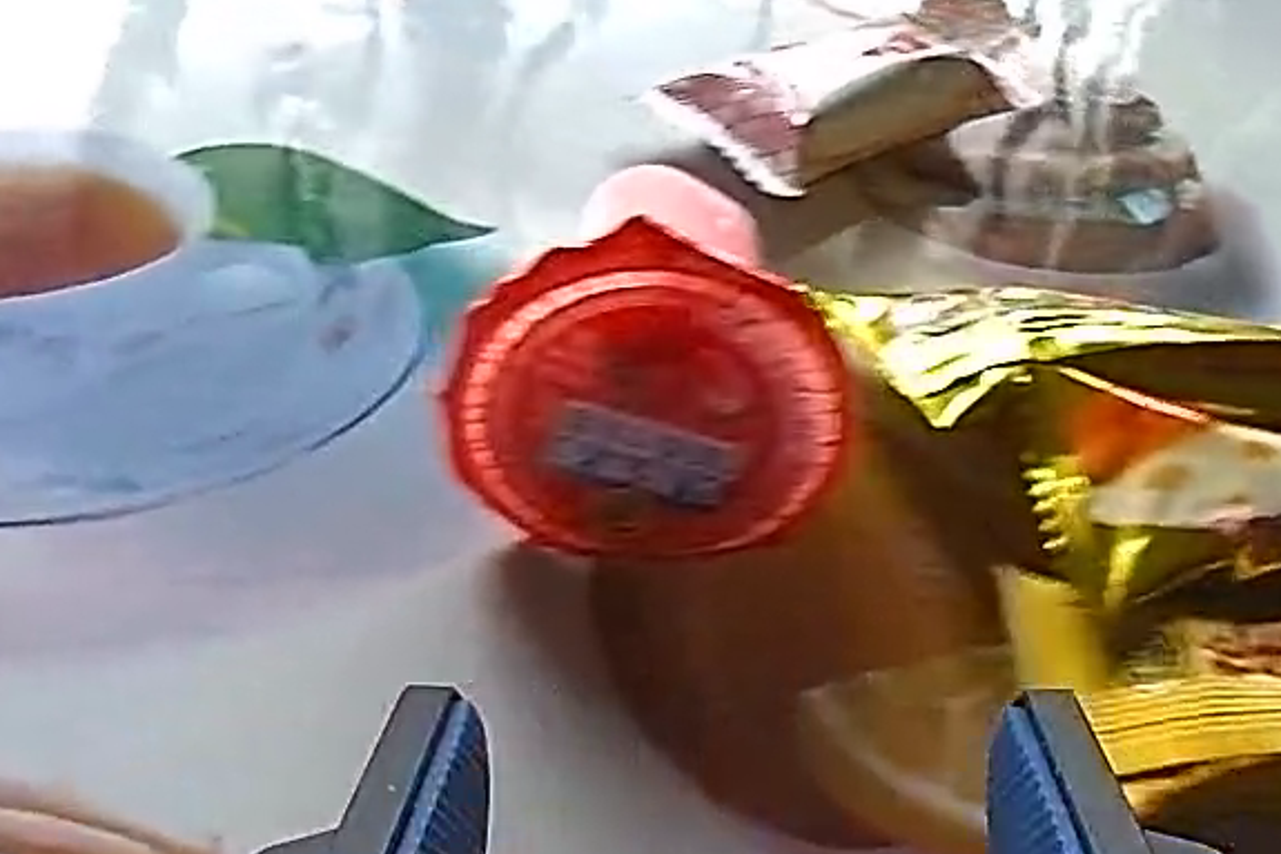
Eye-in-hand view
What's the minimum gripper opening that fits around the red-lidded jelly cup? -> ~1.9 inches.
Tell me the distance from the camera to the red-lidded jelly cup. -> ~6.1 inches.
